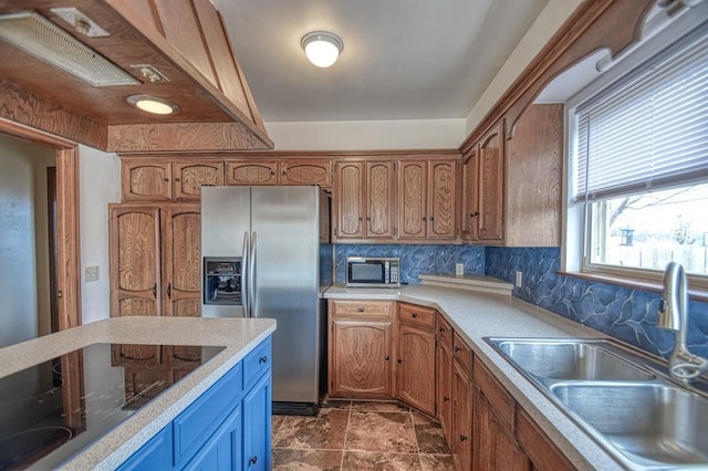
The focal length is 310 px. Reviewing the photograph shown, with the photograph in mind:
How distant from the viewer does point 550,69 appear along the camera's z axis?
147 cm

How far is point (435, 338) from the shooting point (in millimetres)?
2211

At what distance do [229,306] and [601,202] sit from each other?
247cm

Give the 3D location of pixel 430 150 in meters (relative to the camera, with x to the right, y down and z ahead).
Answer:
(0.69, -0.76, 2.79)

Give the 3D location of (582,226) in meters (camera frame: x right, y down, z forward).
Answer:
(1.27, -0.05, 1.73)

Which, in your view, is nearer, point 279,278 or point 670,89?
point 670,89

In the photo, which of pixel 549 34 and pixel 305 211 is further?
pixel 305 211

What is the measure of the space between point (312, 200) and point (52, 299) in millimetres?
2638

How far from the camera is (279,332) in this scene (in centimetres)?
240

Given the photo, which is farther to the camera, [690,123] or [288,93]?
[288,93]

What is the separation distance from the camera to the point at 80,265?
2.40 metres

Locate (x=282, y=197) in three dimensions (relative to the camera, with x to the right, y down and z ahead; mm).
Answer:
(-542, -290, 2369)

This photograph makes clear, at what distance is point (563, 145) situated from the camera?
70.5 inches

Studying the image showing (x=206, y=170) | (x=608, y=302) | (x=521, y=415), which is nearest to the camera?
(x=521, y=415)

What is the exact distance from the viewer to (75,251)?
7.72 feet

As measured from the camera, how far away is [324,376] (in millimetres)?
2629

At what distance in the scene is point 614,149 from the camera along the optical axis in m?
1.49

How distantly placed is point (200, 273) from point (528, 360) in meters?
2.29

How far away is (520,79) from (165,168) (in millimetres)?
2820

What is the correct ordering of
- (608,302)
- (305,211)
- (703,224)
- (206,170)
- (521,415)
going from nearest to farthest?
(521,415) → (703,224) → (608,302) → (305,211) → (206,170)

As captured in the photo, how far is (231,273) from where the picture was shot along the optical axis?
2.39 m

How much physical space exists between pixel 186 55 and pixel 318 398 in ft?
7.63

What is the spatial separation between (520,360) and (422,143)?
228cm
